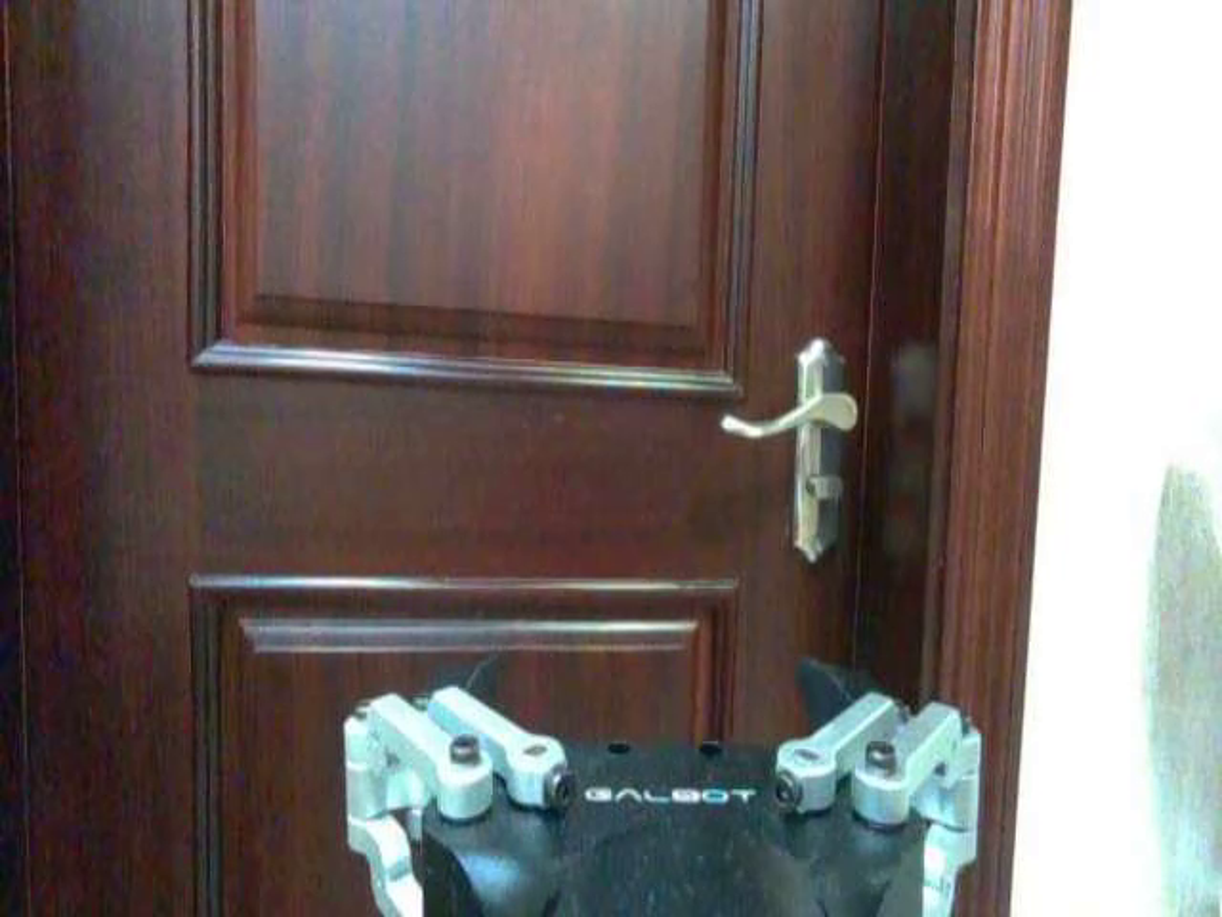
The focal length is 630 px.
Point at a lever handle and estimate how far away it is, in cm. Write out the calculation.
Pixel: (833, 409)
Endpoints: (722, 422), (857, 410)
Apparent span = √((857 − 722)² + (422 − 410)²) = 136 px
Physical span ≈ 11.8 cm
Depth = focal length × physical span ÷ apparent span = 630 × 11.8 ÷ 136 = 54.7 cm
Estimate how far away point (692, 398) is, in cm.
55.3
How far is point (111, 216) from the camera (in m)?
0.476
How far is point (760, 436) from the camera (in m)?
0.519
